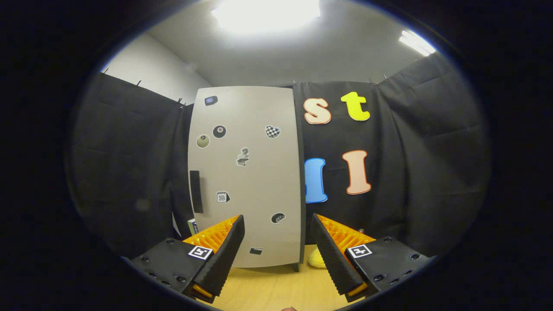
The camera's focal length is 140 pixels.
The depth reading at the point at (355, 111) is 702 mm.
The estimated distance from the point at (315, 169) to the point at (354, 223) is 446 mm.
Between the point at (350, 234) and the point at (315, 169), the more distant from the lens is the point at (315, 169).
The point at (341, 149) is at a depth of 724 mm.
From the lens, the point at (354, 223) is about 670 mm away.
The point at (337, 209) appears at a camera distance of 706 mm.
